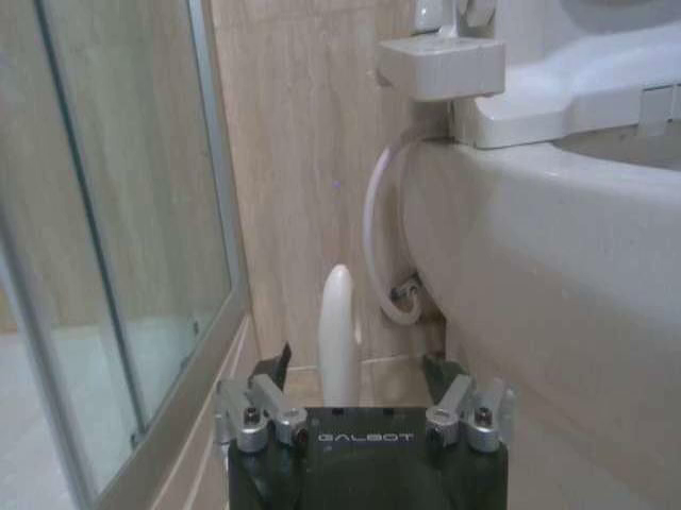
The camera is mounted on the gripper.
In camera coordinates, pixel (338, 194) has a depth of 68.6 centimetres.
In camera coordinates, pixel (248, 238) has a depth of 68.2 centimetres.
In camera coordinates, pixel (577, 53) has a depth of 35.8 centimetres.
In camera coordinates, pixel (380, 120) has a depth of 66.1 centimetres.
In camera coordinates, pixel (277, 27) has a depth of 62.9 centimetres.
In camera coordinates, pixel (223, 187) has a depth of 66.5 centimetres.
